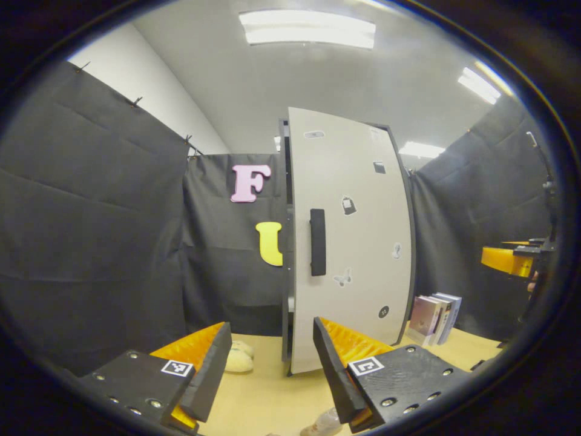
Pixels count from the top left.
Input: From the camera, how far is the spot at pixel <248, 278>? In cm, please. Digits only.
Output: 112.4
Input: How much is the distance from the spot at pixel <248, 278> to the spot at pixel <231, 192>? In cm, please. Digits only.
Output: 68.2
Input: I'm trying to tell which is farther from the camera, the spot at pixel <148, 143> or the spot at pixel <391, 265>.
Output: spot at pixel <148, 143>
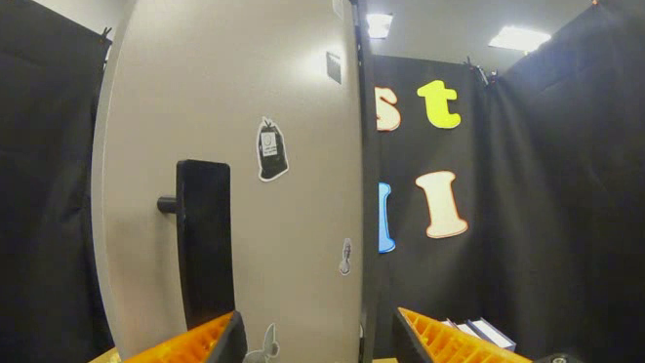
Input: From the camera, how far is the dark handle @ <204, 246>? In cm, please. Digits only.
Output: 13.5
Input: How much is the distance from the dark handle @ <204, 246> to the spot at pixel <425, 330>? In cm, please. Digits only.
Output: 11.1
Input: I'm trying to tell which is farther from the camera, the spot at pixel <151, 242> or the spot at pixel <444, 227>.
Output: spot at pixel <444, 227>
